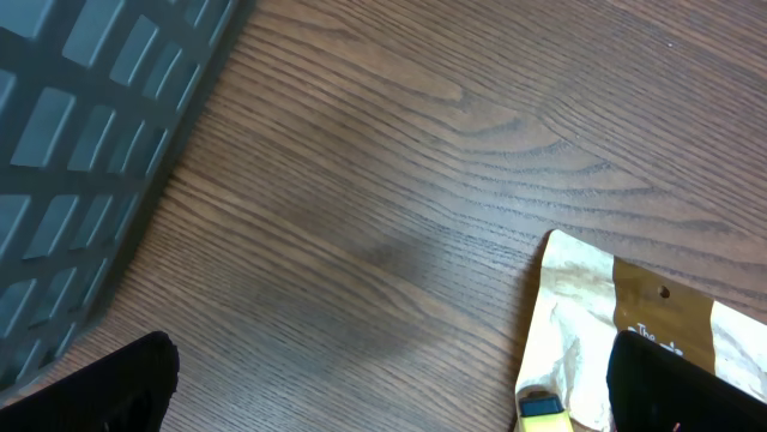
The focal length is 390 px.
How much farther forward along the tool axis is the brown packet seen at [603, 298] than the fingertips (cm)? 10.8 cm
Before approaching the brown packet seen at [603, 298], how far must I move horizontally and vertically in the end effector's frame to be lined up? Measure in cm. 12.6 cm to the right, 6.7 cm down
